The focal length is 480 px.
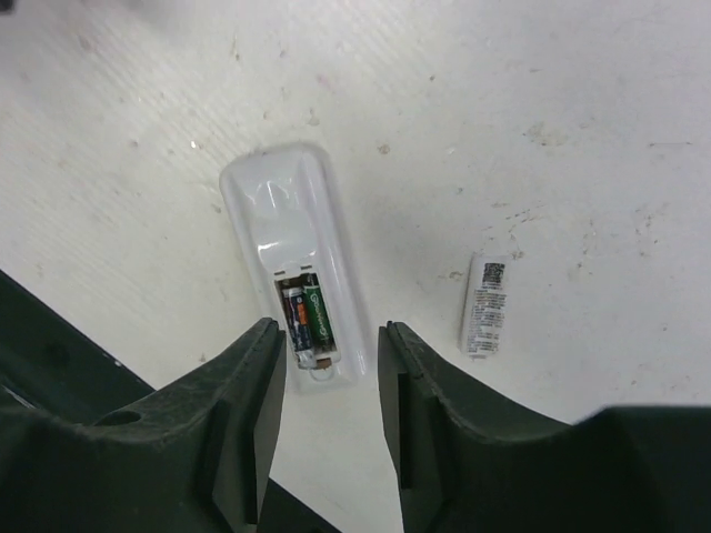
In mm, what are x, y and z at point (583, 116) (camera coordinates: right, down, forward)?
(109, -72, 234)

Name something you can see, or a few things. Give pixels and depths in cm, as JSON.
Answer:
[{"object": "bench", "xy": [596, 133], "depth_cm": 23.7}, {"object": "remote", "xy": [294, 222], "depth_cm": 24.5}]

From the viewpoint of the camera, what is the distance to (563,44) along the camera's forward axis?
0.222 m

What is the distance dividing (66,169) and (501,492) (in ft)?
0.839

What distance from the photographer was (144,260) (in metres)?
0.255

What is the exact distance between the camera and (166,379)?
28.2cm

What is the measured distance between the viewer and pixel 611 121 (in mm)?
235

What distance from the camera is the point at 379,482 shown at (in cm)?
31.3

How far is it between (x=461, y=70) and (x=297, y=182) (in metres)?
0.094

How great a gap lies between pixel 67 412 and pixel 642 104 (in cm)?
36.0

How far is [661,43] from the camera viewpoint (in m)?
0.223

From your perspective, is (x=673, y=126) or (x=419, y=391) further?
(x=673, y=126)

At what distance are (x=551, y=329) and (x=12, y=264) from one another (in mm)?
300

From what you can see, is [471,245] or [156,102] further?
[471,245]

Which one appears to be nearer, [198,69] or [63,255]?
[198,69]

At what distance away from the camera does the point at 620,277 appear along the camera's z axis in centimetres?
26.4

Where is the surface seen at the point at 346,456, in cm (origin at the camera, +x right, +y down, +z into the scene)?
(-0.6, 12.1, 30.5)

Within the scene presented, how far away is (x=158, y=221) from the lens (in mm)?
248
